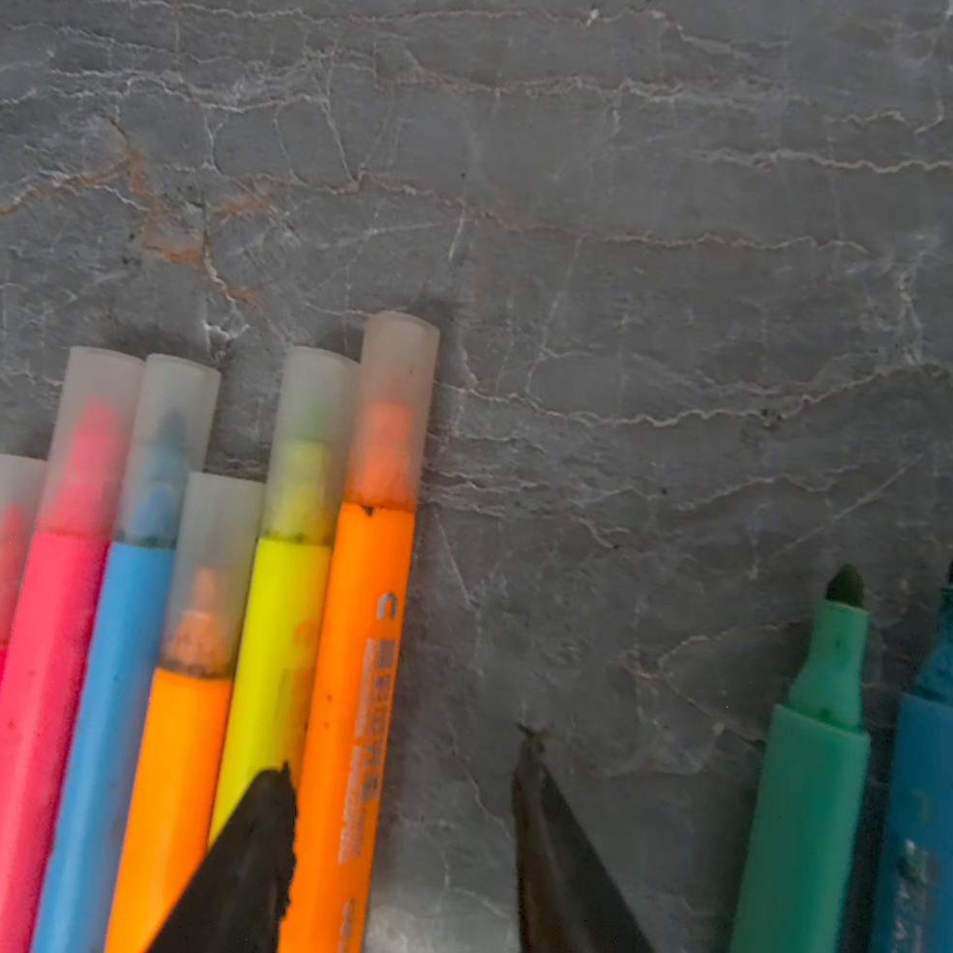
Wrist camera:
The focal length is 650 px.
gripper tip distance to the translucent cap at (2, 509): 9.3 centimeters
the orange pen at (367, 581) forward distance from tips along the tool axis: 3.4 centimeters
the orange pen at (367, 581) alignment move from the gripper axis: left 0.3 centimeters, then up 1.1 centimeters
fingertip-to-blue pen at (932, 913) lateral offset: right 9.1 centimeters
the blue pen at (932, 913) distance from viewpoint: 10.9 centimeters
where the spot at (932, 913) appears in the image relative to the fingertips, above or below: below
